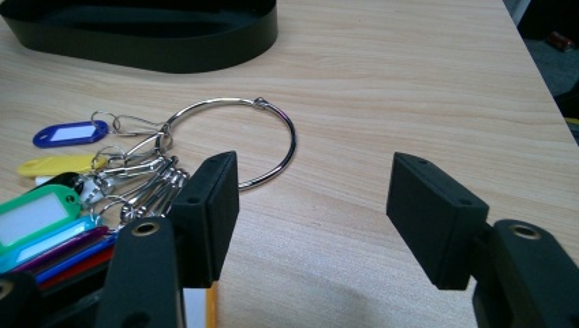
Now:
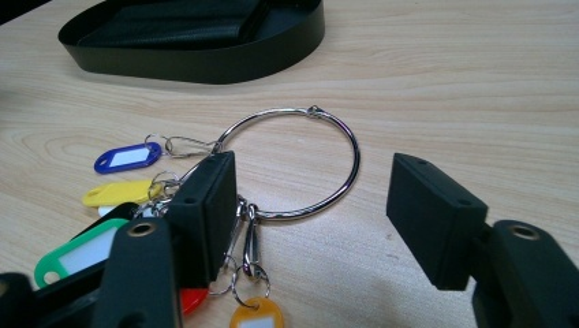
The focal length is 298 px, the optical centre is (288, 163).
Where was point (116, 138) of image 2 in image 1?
[59, 115]
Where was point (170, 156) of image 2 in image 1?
[116, 134]
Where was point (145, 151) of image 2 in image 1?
[91, 128]
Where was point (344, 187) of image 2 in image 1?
[279, 167]
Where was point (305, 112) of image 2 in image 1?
[251, 103]
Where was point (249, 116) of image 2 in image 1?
[198, 103]
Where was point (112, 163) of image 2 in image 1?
[54, 137]
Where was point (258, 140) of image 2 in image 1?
[206, 124]
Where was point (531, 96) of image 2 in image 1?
[440, 103]
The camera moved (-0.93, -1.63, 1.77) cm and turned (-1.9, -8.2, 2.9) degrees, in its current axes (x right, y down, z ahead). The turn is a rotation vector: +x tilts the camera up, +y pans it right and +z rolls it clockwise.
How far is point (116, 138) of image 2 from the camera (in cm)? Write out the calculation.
In image 1: (59, 115)
Lens distortion: small
Corrected for the turn = (59, 115) rotated by (1.9, 8.2, -2.9) degrees = (117, 119)
Disparity in y = 119 - 138 = -19 px
Pixels from centre = 119 - 163 = -44 px
Depth = (focal length * move down - pixels from centre * move ahead) / disparity = (298 * (-1.63) - (-44) * 1.77) / (-19) = (-485.74 - (-77.88)) / (-19) = -407.86 / (-19) = 21.5 cm
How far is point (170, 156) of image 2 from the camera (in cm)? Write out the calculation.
In image 1: (116, 134)
Lens distortion: small
Corrected for the turn = (116, 134) rotated by (1.9, 8.2, -2.9) degrees = (167, 133)
Disparity in y = 133 - 156 = -23 px
Pixels from centre = 133 - 163 = -30 px
Depth = (focal length * move down - pixels from centre * move ahead) / disparity = (298 * (-1.63) - (-30) * 1.77) / (-23) = (-485.74 - (-53.1)) / (-23) = -432.64 / (-23) = 18.8 cm
